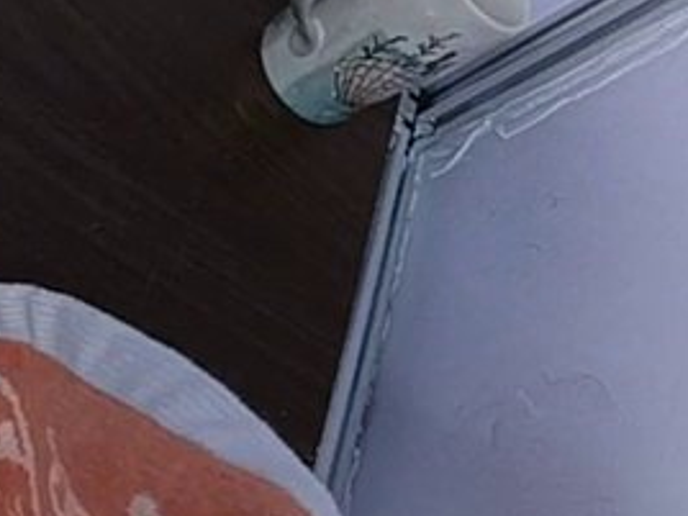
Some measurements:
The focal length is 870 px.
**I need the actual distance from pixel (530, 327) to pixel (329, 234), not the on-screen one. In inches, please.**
4.9in.

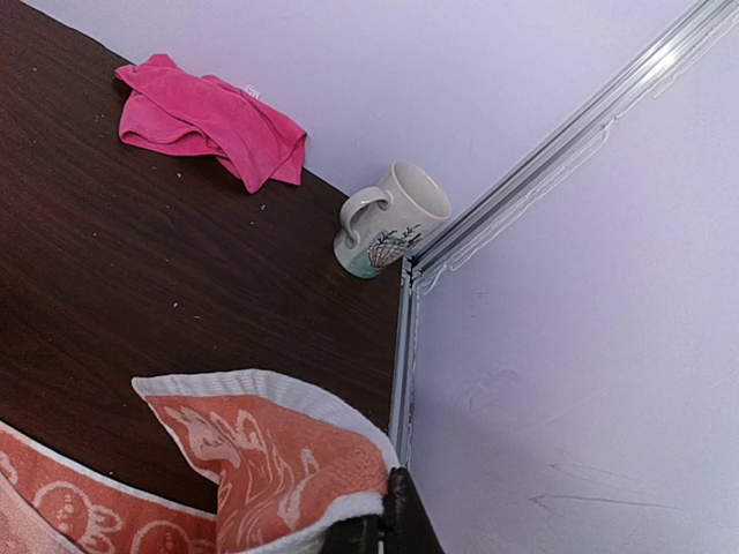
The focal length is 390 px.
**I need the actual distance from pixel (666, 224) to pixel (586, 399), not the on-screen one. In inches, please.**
7.2in.

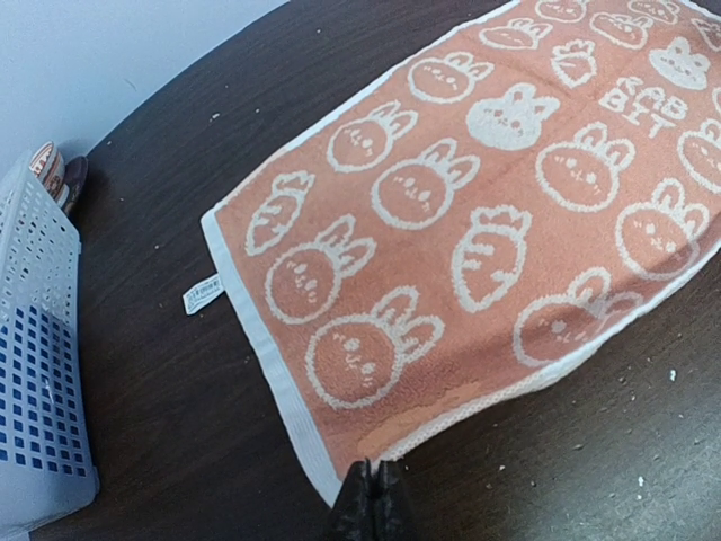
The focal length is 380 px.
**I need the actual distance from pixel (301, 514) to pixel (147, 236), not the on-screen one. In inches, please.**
9.8in.

